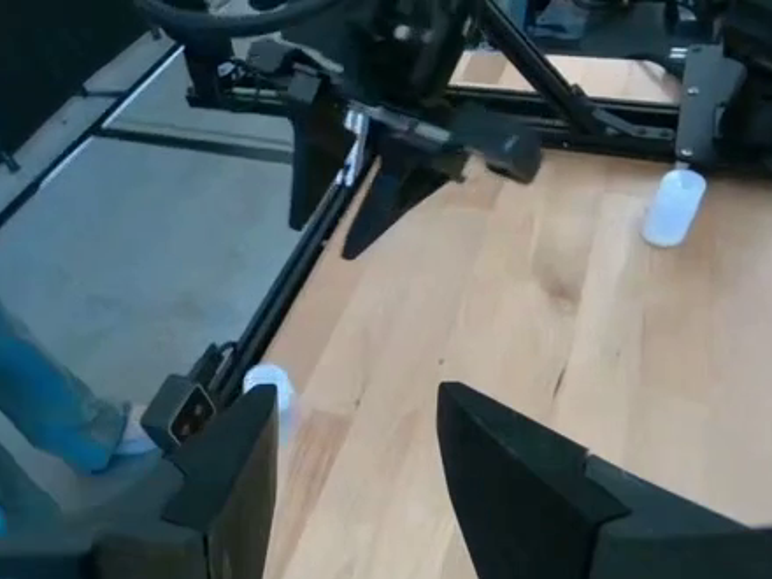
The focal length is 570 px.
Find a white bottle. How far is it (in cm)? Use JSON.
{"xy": [672, 211], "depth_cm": 47.2}
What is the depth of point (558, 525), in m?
0.068
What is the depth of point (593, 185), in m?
0.558
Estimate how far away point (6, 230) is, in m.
2.156
